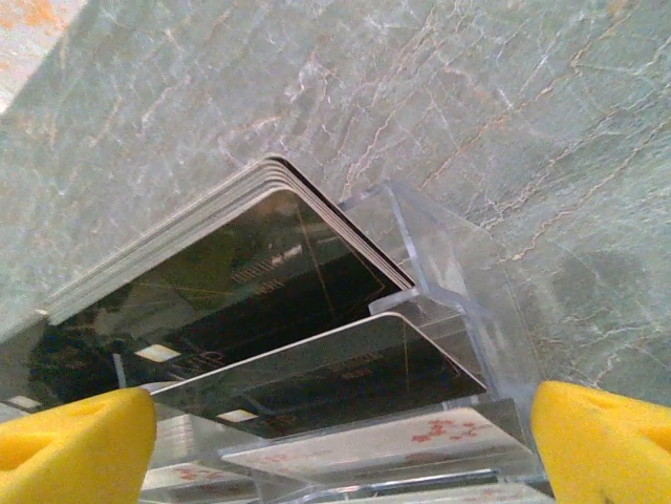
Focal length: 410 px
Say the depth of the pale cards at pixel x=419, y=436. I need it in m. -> 0.110 meters
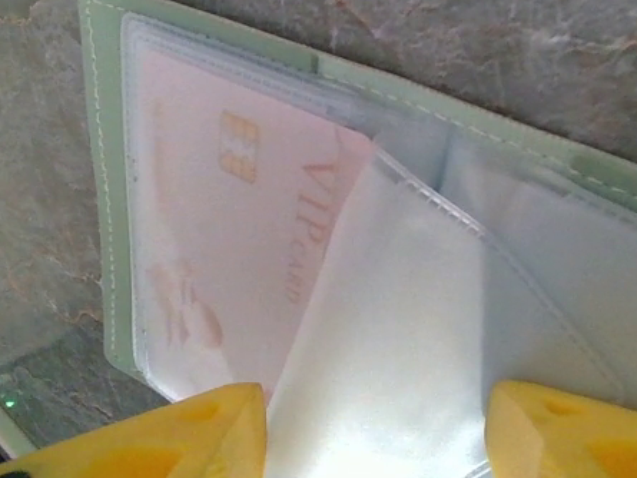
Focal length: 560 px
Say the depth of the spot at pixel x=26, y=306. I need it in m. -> 0.223 meters
